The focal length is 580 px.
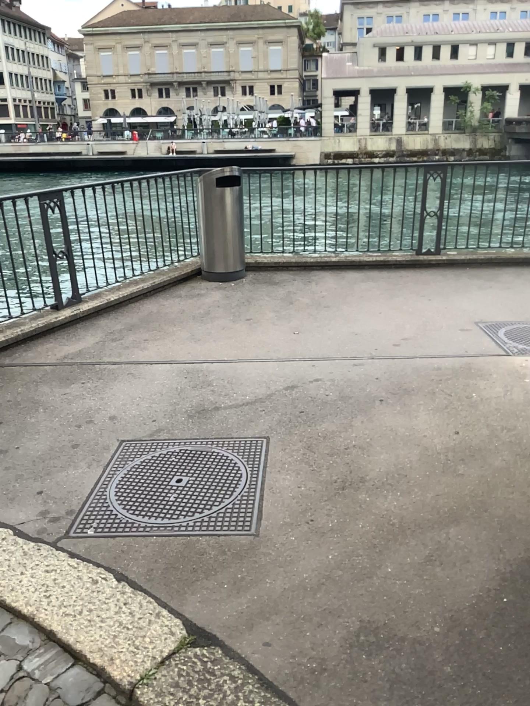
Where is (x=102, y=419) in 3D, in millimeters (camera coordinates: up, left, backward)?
(-445, 972, -3514)

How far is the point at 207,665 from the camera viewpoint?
6.08 ft

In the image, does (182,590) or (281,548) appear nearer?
(182,590)

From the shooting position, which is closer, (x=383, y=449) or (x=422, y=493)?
(x=422, y=493)

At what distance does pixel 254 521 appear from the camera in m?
2.53

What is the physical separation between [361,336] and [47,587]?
3.04 metres

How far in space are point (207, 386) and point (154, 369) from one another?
511 mm

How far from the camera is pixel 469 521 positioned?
2.41 meters

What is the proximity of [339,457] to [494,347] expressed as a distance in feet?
6.10

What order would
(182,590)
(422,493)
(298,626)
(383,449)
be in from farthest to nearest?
1. (383,449)
2. (422,493)
3. (182,590)
4. (298,626)

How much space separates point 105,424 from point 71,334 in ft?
5.56

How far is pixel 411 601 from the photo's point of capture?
6.66 ft

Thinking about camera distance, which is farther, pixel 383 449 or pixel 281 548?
pixel 383 449

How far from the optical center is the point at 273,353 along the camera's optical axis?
4.36 metres

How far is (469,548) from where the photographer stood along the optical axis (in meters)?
2.25

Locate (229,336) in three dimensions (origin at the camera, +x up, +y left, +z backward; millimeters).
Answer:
(71, 282, -4742)

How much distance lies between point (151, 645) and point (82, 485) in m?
1.12

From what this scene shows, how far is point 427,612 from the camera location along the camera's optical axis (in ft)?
6.49

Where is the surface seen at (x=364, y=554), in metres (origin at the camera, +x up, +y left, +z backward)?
(-0.82, -0.39, -2.28)

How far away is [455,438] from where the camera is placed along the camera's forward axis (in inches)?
121

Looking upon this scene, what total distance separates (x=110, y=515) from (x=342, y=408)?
1.48 metres

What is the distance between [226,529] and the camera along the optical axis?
2496 mm

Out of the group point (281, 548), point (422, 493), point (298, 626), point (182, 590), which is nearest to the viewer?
point (298, 626)
